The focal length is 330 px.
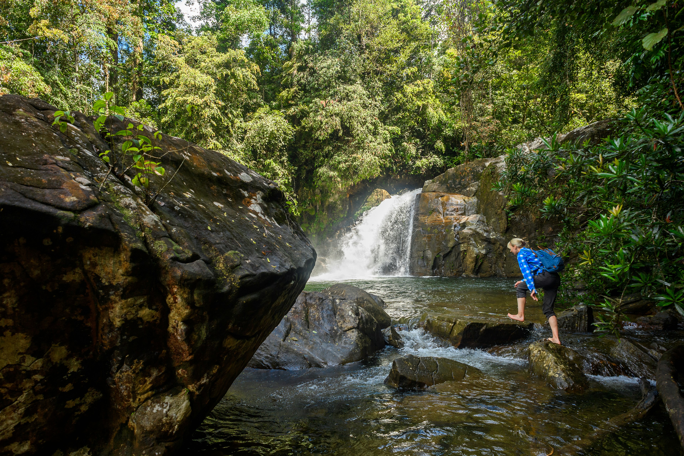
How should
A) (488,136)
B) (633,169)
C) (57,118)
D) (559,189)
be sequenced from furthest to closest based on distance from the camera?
(488,136), (559,189), (633,169), (57,118)

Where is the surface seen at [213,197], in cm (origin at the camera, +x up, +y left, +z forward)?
(27, 112, 291)

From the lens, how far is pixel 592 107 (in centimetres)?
1552

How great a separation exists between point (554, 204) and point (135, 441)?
4.72 meters

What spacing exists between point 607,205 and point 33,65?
1701 centimetres

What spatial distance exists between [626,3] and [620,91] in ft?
25.2

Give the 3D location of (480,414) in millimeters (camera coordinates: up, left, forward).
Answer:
(-2007, -1495, 3602)

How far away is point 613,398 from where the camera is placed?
3.94 m

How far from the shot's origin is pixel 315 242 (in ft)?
74.0

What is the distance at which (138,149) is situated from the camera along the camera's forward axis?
215 cm

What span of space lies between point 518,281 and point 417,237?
1091cm

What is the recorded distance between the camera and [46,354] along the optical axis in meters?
1.73

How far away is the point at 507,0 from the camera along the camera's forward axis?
3.98 metres

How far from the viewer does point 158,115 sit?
685 inches

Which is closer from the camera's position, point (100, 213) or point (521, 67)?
point (100, 213)

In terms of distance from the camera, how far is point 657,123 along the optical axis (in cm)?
222

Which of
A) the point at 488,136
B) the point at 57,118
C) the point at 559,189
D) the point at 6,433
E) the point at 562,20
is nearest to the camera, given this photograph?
the point at 6,433

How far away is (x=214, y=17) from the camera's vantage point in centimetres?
2169

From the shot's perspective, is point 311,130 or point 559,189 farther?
point 311,130

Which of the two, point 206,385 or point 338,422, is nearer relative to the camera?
point 206,385

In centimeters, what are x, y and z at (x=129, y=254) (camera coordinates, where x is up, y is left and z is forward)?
(-15, 119, 188)

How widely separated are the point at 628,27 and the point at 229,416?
5.84m

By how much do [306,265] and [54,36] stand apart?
14.8m
